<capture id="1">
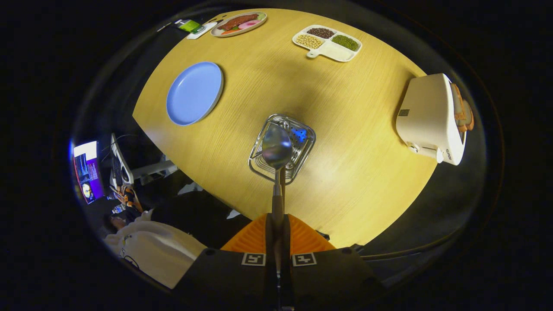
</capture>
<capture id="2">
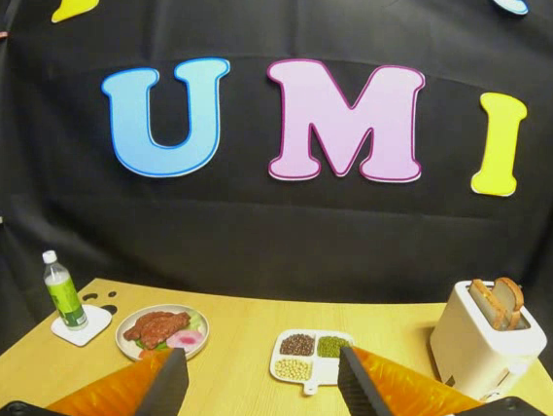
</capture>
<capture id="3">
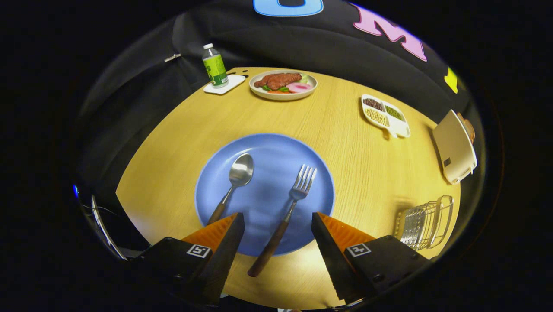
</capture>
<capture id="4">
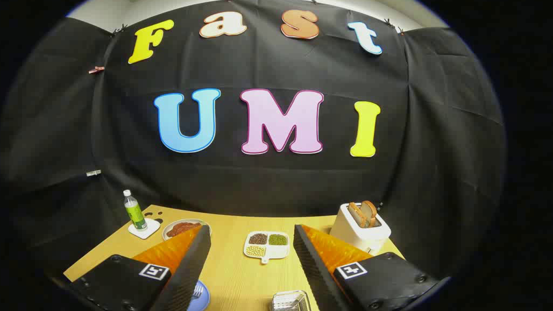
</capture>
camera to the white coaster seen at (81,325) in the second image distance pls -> Approximately 0.609 m
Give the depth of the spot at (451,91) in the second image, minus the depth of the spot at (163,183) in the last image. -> -0.124 m
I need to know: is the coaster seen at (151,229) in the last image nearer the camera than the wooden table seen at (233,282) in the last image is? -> Nope
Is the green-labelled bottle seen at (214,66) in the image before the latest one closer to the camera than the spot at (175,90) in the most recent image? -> Yep
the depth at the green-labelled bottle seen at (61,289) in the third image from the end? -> Approximately 0.573 m
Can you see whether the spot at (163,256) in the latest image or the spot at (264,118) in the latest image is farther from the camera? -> The spot at (264,118) in the latest image
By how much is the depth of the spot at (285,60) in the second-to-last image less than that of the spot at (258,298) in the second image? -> 0.345 m
